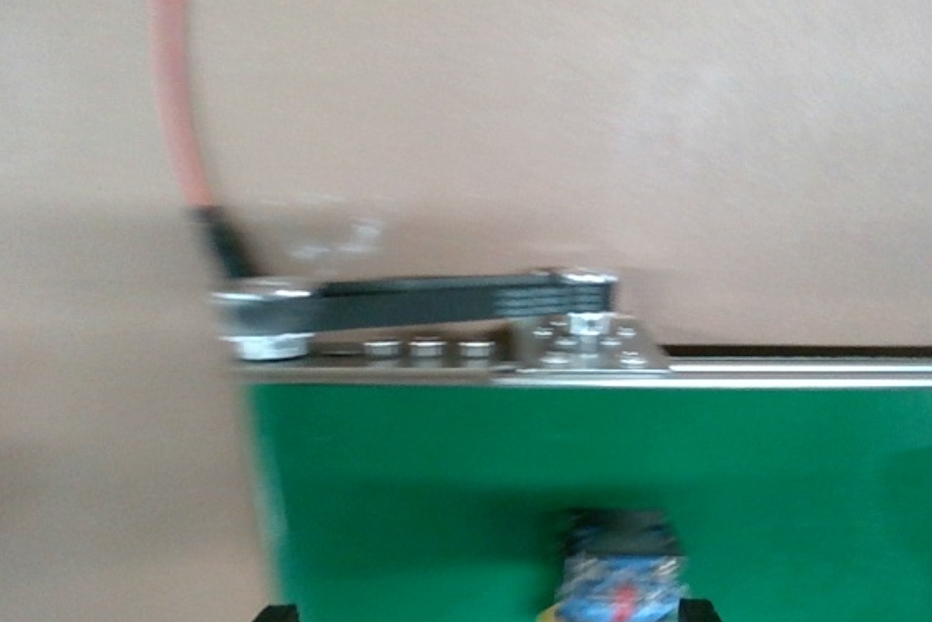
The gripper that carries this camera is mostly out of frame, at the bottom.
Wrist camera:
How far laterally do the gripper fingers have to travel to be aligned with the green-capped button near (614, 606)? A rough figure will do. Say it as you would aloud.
Four centimetres to the right
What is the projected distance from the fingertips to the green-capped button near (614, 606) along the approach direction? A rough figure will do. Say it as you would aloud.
Three centimetres
